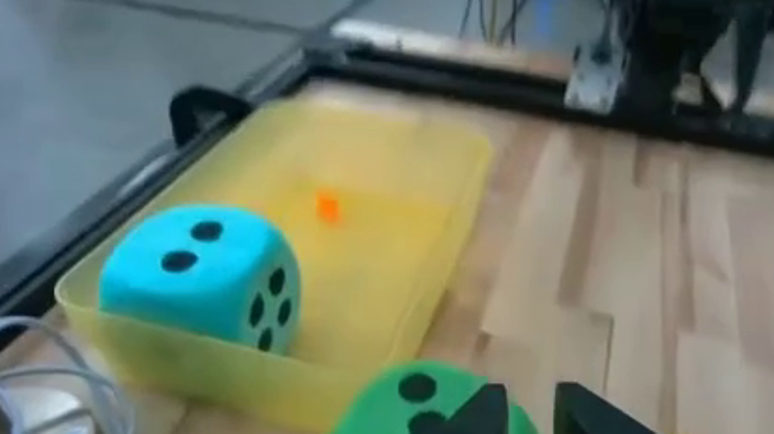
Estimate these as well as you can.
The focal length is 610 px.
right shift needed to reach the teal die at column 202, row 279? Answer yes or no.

No.

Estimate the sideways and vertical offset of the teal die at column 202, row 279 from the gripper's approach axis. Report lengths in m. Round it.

0.15 metres left, 0.04 metres down.

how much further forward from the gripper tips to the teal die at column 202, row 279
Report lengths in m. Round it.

Approx. 0.19 metres.

